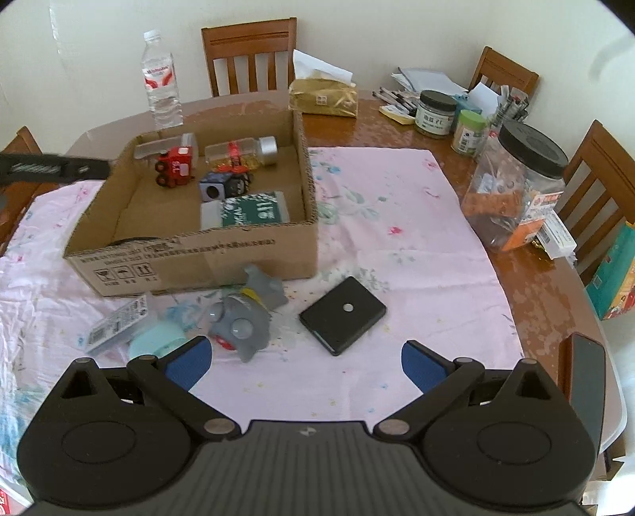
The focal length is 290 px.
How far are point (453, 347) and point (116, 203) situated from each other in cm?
42.0

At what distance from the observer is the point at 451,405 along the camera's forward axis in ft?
0.21

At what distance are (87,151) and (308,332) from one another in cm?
65.0

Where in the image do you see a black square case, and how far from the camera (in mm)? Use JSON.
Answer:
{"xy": [343, 314], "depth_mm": 262}

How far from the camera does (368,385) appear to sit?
0.759 ft

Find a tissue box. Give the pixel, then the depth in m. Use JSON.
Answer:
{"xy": [324, 95], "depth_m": 0.480}

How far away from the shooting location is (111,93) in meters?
0.98

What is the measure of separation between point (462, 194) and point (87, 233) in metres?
0.49

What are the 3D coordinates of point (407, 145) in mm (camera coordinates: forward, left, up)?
(457, -173, 221)

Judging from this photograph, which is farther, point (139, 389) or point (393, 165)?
point (393, 165)

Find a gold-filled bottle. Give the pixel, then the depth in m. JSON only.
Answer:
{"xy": [242, 155], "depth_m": 0.345}

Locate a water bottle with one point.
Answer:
[161, 85]

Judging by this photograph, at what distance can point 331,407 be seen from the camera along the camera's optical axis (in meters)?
0.22

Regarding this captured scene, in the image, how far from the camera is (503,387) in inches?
2.51

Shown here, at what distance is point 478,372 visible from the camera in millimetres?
76

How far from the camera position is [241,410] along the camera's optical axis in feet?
0.72

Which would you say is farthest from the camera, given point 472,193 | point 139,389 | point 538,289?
point 472,193

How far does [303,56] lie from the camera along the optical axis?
43.4 cm

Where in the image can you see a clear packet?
(115, 324)

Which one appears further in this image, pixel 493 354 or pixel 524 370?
pixel 493 354

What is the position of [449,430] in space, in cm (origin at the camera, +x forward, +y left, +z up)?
(5.1, -3.0, -3.4)

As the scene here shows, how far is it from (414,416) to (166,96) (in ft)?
1.96

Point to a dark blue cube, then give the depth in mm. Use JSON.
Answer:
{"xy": [222, 187], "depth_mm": 311}
